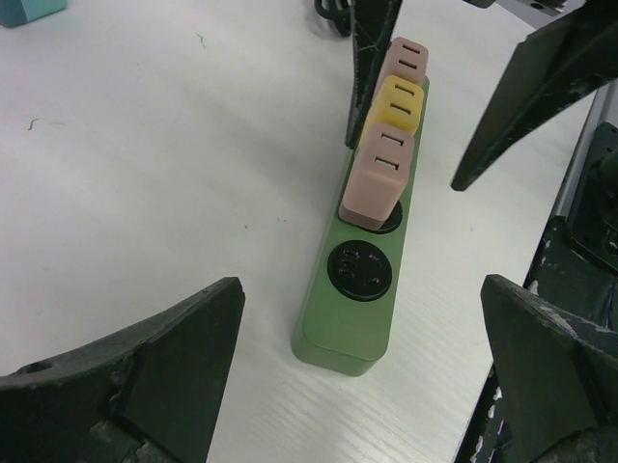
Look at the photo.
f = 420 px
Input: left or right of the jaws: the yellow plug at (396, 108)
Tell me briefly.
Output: Easy: right.
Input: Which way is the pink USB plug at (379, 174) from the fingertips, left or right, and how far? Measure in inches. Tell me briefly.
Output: For the pink USB plug at (379, 174): 0.3in to the right.
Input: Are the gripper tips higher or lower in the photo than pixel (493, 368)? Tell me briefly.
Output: The gripper tips are higher in the photo.
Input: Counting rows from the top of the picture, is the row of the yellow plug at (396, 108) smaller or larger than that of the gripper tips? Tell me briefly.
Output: The row number is smaller for the yellow plug at (396, 108).
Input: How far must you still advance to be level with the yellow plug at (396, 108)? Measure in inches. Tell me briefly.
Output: Close to 5.0in.
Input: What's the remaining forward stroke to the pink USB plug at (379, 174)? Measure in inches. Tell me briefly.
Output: The pink USB plug at (379, 174): 2.8in.
